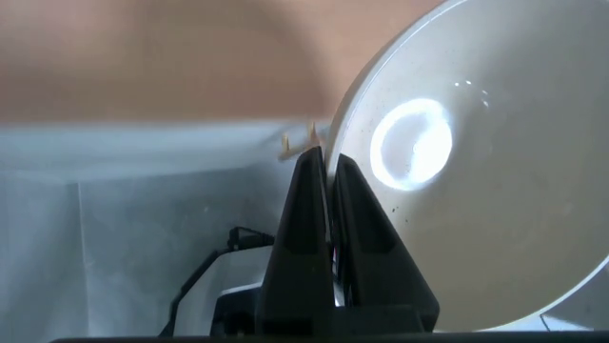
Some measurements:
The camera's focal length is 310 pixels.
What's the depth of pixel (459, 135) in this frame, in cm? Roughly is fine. It's about 17 cm away.
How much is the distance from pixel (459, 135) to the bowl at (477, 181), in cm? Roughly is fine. 3 cm or so.
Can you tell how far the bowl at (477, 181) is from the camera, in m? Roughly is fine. Estimated at 0.17 m.
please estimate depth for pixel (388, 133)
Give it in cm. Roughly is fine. I'd say 16 cm.
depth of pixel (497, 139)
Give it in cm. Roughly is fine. I'd say 17 cm.
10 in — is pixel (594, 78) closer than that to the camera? Yes
